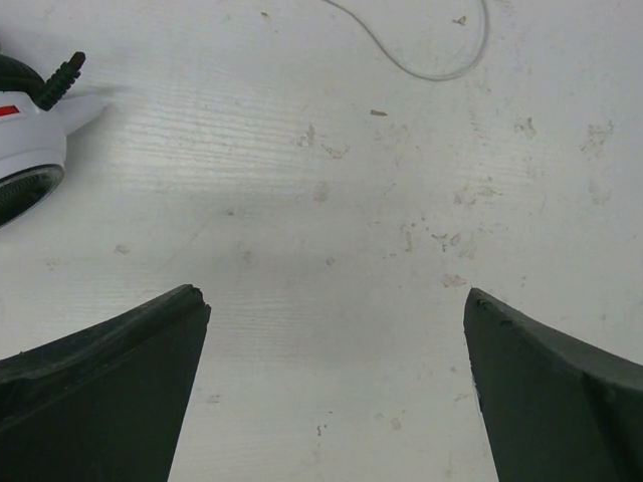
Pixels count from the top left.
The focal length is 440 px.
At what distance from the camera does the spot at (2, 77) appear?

195 mm

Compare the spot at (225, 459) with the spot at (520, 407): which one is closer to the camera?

the spot at (520, 407)

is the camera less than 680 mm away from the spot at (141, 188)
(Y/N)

Y

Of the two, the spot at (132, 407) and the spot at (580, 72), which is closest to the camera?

the spot at (132, 407)

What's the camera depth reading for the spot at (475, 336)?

131 mm

